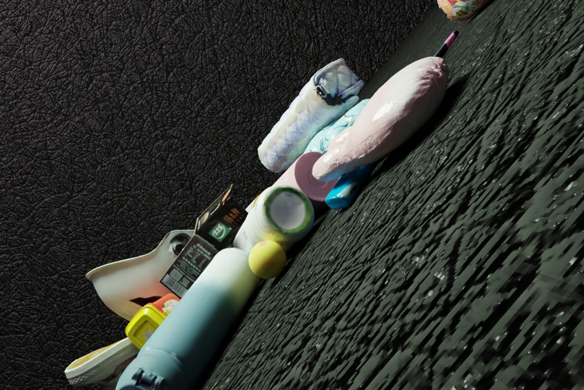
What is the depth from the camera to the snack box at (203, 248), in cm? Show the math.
Opposite edges: (238, 204), (164, 285)
True size parallel to the image plane ≈ 15.0 cm
Size in the image = sqrt((238 - 164)^2 + (285 - 204)^2) = 110 px
Focal length ≈ 500 px
Depth = focal length * true size / size in the image = 500 * 15.0 / 110 = 68.2 cm
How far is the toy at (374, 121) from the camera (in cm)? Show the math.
Opposite edges: (317, 180), (445, 61)
True size parallel to the image plane ≈ 17.0 cm
Size in the image = sqrt((445 - 317)^2 + (180 - 61)^2) = 175 px
Depth = focal length * true size / size in the image = 500 * 17.0 / 175 = 48.6 cm
